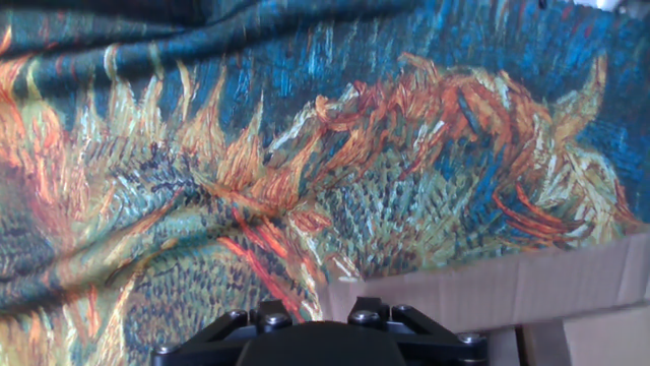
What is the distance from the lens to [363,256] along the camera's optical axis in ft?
1.34

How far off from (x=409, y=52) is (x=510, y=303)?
0.776 ft

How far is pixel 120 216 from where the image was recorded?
1.365ft

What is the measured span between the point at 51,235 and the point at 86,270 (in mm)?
58

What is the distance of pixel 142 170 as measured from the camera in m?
0.41

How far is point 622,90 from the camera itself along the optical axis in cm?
39.6

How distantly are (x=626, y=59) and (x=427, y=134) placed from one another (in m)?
0.19

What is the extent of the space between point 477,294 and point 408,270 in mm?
160

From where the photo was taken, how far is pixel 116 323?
418 mm

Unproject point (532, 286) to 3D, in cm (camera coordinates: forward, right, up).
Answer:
(24.8, 11.9, -7.6)

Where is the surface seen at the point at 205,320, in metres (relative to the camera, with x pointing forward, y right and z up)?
(0.413, -0.112, -0.158)

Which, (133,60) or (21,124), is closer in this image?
(133,60)

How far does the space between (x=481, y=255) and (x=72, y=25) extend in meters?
0.43

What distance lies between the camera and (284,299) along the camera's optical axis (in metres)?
0.41

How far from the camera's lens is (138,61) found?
15.33 inches

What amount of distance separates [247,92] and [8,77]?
0.695 ft

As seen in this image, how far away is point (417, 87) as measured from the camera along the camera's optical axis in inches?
15.96

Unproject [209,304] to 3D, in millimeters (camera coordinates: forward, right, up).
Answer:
(413, -108, -143)

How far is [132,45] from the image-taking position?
0.39 m
